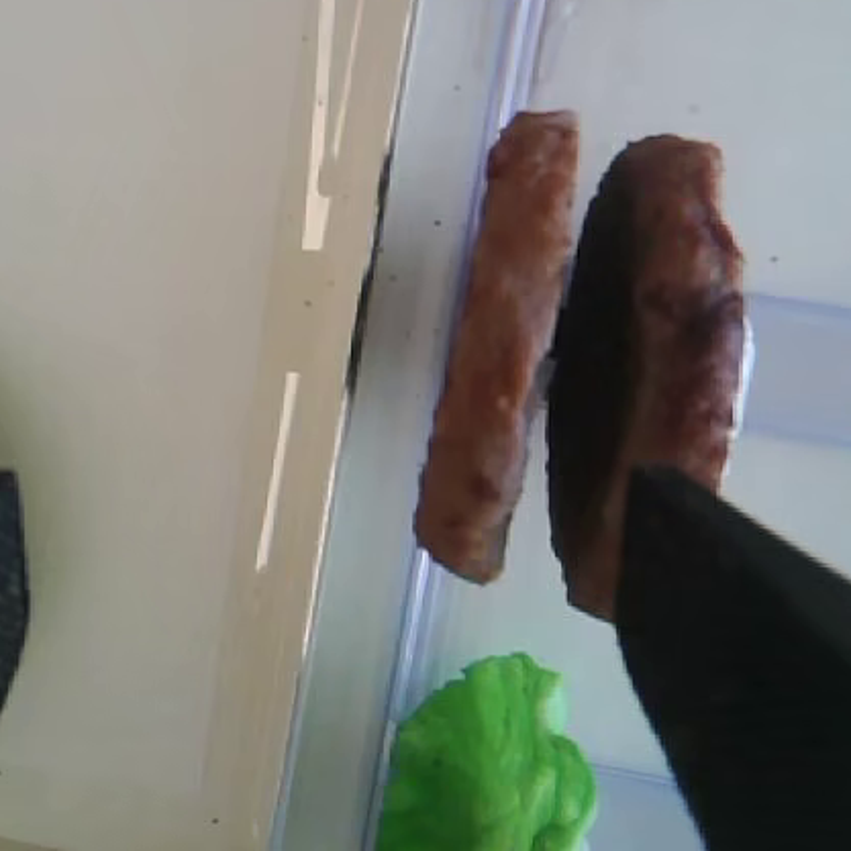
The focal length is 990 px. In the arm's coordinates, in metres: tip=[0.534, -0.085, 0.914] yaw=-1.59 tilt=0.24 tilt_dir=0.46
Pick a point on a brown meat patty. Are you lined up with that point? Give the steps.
Brown meat patty: pixel (470, 484)
Spot straight below the gripper: (377, 345)
Offset right in the image ≈ 0.019 m
Offset up in the image ≈ -0.005 m
Image right, in the arm's axes = (cos(yaw), sin(yaw)) = (cos(-1.59), sin(-1.59)) = (-0.019, -1.000)
Image up, in the arm's axes = (-sin(yaw), cos(yaw)) = (1.000, -0.019)
Move = offset right · image right + offset up · image up = 0.019 · (-0.019, -1.000) + (-0.005) · (1.000, -0.019) = (-0.005, -0.019) m
Target = tip + move = (0.534, -0.085) + (-0.005, -0.019) = (0.529, -0.104) m
Distance to move = √((-0.005)² + (-0.019)²) = 0.01965 m
Lined up (within 0.02 m)? 0.01965 < 0.02, so yes
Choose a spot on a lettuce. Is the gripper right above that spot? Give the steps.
Lettuce: pixel (488, 778)
Spot straight below the gripper: (377, 345)
Offset right in the image ≈ 0.029 m
Offset up in the image ≈ -0.098 m
Image right, in the arm's axes = (cos(yaw), sin(yaw)) = (cos(-1.59), sin(-1.59)) = (-0.019, -1.000)
Image up, in the arm's axes = (-sin(yaw), cos(yaw)) = (1.000, -0.019)
Move = offset right · image right + offset up · image up = 0.029 · (-0.019, -1.000) + (-0.098) · (1.000, -0.019) = (-0.099, -0.027) m
Target = tip + move = (0.534, -0.085) + (-0.099, -0.027) = (0.435, -0.112) m
Distance to move = √((-0.099)² + (-0.027)²) = 0.103 m
Lined up (within 0.02 m)? 0.103 ≥ 0.02, so no
